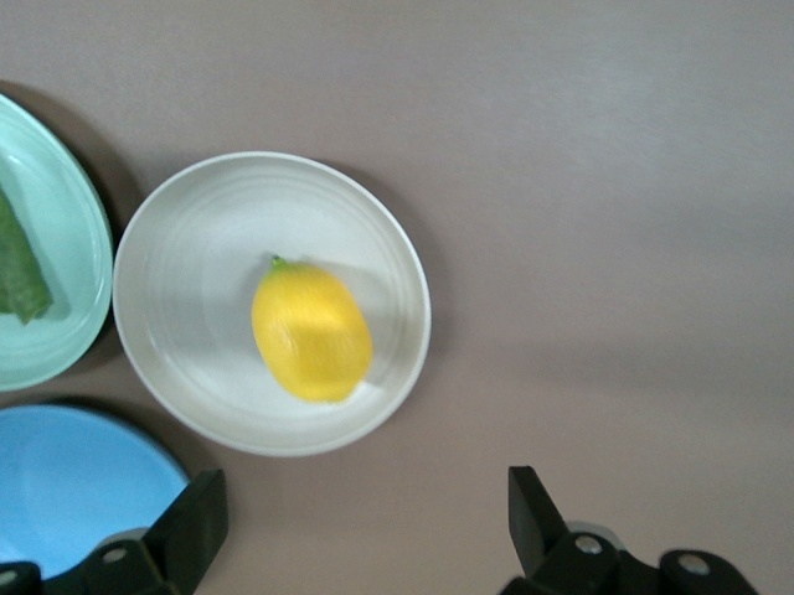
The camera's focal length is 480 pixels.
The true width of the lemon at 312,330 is 3 inches.
